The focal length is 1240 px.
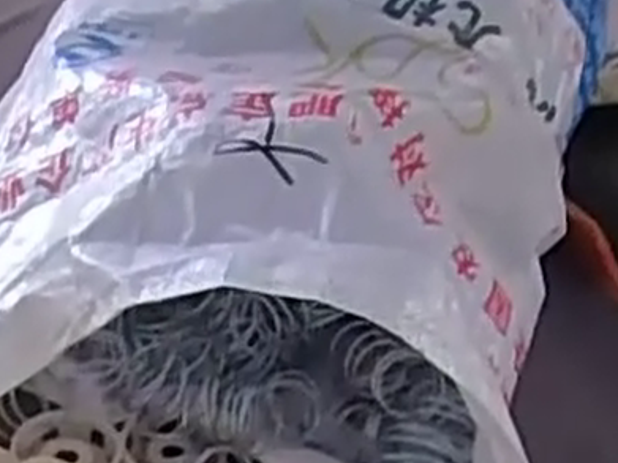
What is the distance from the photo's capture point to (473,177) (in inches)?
31.19

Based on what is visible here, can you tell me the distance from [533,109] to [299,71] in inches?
7.91

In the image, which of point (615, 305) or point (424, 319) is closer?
point (424, 319)

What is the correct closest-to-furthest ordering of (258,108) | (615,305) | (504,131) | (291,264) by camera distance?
(291,264)
(258,108)
(504,131)
(615,305)

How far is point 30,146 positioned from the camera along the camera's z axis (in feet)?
2.452

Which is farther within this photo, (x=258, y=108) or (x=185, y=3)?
(x=185, y=3)

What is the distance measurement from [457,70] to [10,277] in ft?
1.047

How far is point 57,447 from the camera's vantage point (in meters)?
0.773

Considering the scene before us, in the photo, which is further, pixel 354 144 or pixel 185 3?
pixel 185 3

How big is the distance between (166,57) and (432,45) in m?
0.177

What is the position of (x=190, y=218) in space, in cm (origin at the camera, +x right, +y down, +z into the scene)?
(-6.1, -0.7, 63.0)

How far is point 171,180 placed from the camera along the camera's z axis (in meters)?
0.641

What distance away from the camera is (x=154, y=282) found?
1.934 ft

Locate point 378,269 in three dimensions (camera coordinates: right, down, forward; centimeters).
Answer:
(3.3, 1.8, 60.7)

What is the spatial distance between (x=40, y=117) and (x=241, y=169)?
0.178 metres

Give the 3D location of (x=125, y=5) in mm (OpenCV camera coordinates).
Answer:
(-125, -154, 829)

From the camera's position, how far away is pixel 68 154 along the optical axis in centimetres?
72.2

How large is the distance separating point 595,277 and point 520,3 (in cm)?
22.3

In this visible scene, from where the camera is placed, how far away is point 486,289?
77.6 cm

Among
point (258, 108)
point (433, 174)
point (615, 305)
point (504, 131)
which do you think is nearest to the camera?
point (258, 108)

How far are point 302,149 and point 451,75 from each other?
185 mm

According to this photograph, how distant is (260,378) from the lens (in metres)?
0.807

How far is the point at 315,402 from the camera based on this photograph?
809 millimetres
